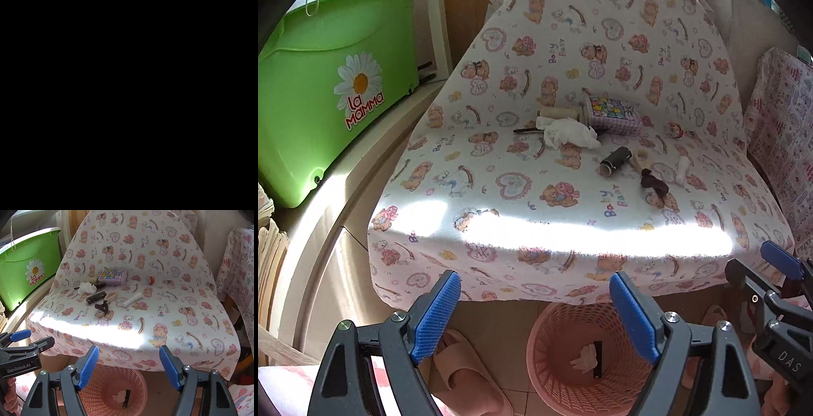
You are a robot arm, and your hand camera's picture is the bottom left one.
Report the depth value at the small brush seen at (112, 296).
about 24.0 centimeters
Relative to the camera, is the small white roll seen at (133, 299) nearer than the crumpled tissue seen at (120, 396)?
yep
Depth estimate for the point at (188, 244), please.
about 21.7 centimeters
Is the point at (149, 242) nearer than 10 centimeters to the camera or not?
nope
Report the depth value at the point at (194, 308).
about 19.6 centimeters
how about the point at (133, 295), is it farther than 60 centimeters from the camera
nope
